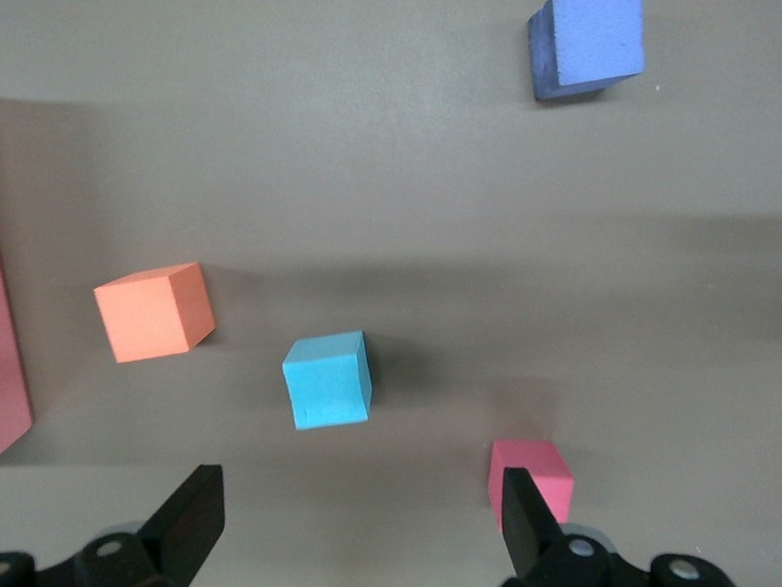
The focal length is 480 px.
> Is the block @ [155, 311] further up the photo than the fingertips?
yes
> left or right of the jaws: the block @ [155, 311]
left
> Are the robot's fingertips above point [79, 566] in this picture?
yes
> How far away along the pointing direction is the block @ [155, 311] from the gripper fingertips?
20.2 centimetres
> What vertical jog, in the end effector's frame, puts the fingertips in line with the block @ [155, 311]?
up by 3.5 centimetres
